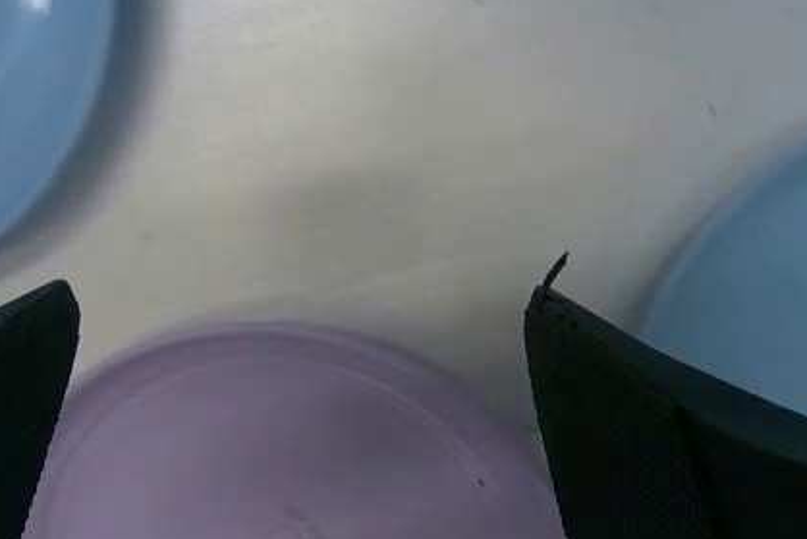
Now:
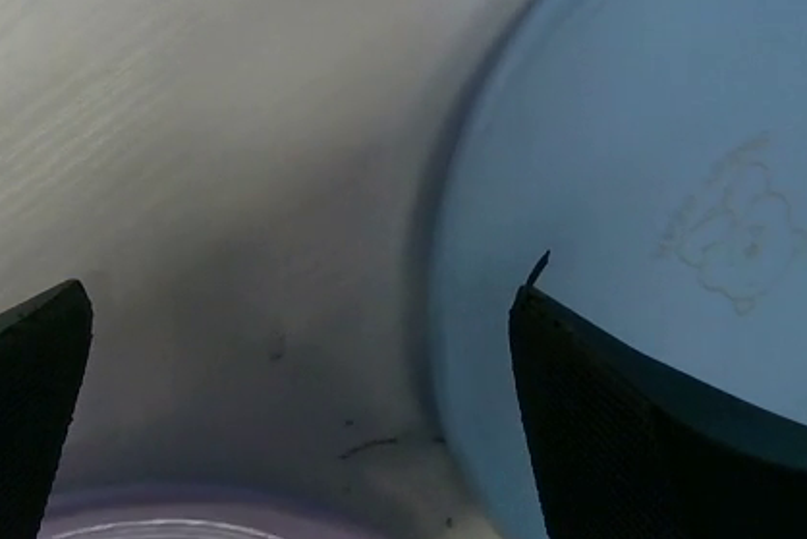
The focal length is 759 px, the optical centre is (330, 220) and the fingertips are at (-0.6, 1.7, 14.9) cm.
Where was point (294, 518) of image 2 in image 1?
[488, 438]
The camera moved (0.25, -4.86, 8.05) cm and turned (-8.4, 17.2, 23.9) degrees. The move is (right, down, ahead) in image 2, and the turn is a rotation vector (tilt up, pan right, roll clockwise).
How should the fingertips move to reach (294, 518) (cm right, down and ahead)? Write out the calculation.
Same point in image 1: (488, 438)
Lens distortion: small
With the camera's turn undone = (488, 438) rotated by (8.4, -17.2, -23.9) degrees = (311, 288)
Shift in y = 288 - 518 = -230 px
Pixels from centre = 288 - 220 = 68 px
Depth = (focal length * move down - pixels from centre * move ahead) / shift = (759 * (-4.86) - 68 * 8.05) / (-230) = (-3688.74 - 547.4) / (-230) = -4236.14 / (-230) = 18.4 cm
Right of the camera = (x - centre x) * depth / focal length = (294 - 330) * 18.4 / 759 = -0.9 cm
Down from the camera = (y - centre y) * depth / focal length = (518 - 220) * 18.4 / 759 = 7.2 cm
Offset = (right, down, depth) - fingertips = (-0.9, 7.2, 18.4) - (-0.6, 1.7, 14.9) = (-0.3, 5.5, 3.5) cm
Between the fingers? no
